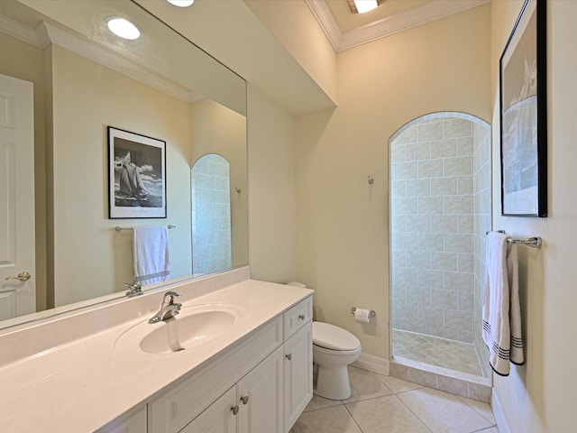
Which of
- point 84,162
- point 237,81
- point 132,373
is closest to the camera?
point 132,373

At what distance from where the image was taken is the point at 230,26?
139 cm

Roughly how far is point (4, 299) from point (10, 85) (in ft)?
2.46

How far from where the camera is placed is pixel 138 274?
129 cm

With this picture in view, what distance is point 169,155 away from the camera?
1454 millimetres

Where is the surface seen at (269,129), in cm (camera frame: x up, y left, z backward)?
(74, 17, -221)

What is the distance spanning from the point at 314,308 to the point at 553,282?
187 centimetres

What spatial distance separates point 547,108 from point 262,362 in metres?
1.47

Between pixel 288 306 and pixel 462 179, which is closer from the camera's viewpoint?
pixel 288 306

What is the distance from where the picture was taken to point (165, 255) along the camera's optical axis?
4.67 feet

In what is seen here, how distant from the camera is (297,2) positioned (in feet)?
5.39

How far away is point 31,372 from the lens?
80cm

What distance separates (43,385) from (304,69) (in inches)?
78.5

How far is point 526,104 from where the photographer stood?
3.41 feet

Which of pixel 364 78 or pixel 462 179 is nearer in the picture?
pixel 364 78

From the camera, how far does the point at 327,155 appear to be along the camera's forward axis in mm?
2395

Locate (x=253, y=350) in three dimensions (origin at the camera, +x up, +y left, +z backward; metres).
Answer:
(-0.59, 0.15, -1.13)

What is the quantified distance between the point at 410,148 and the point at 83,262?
308 centimetres

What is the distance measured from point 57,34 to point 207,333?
1.44 metres

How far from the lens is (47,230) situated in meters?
1.01

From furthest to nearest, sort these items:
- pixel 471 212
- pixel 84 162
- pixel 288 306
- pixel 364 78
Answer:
pixel 471 212 → pixel 364 78 → pixel 288 306 → pixel 84 162

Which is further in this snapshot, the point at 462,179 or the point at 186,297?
the point at 462,179

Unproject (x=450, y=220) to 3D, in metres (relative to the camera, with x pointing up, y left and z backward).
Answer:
(-0.04, -1.71, -2.73)
